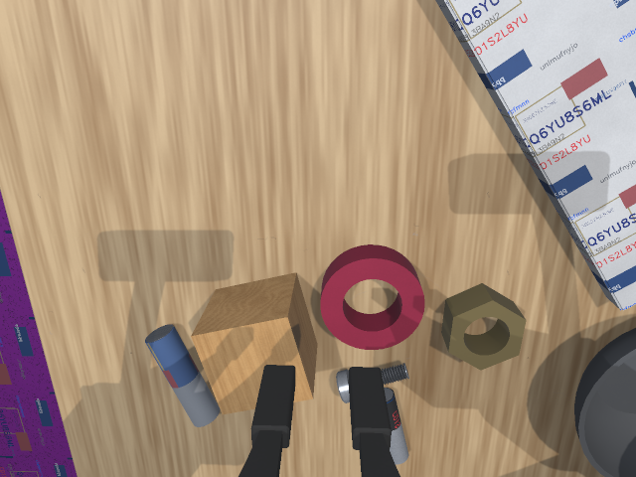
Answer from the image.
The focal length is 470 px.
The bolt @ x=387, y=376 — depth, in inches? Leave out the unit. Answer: 10.9
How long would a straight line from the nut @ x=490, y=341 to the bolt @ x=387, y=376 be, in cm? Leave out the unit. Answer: 6.2
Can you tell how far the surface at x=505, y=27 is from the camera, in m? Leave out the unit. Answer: 0.205
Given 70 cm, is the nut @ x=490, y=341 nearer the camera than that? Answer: Yep
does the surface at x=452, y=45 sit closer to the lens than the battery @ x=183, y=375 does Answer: Yep
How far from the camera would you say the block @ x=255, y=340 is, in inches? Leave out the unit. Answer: 9.0
